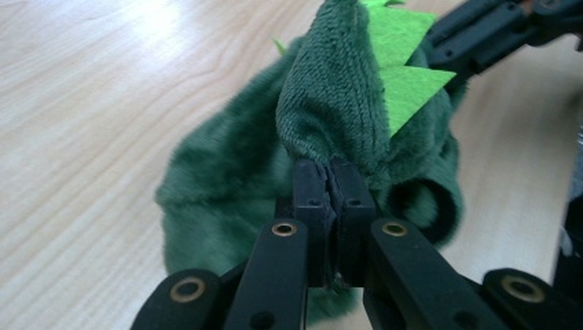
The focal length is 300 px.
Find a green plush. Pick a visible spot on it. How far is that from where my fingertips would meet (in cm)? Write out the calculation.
Where the fingertips would meet: at (317, 184), depth ≈ 11.4 cm
Green plush: at (308, 112), depth ≈ 10.1 cm
Ahead = object depth − fingertip depth = 10.1 − 11.4 = -1.3 cm
Right of the fingertips ≈ -0.4 cm
Down from the fingertips ≈ -2.5 cm
Distance = √(ahead² + right² + down²) = √((-1.3)² + (-0.4)² + (-2.5)²) = 2.8 cm
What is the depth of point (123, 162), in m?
0.18
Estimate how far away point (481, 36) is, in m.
0.12
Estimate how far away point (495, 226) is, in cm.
18.3
